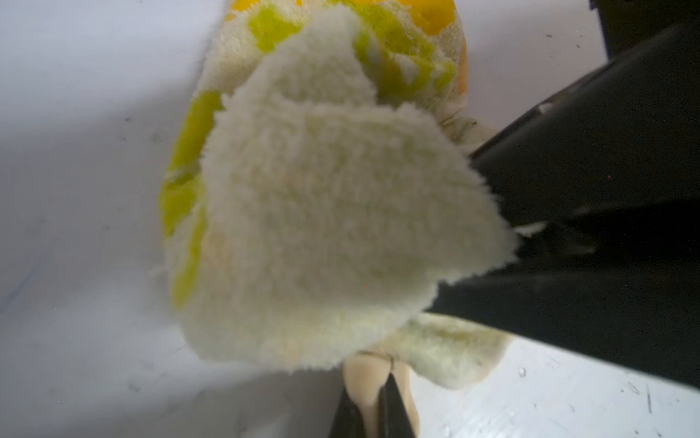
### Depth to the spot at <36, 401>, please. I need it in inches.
3.2 inches

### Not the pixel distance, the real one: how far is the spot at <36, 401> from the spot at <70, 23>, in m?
0.120 metres

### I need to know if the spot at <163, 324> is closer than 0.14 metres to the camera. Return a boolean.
True

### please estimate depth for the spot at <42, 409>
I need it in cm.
8.2 centimetres

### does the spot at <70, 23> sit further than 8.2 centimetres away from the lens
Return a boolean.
True

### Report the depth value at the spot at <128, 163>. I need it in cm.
10.7 centimetres

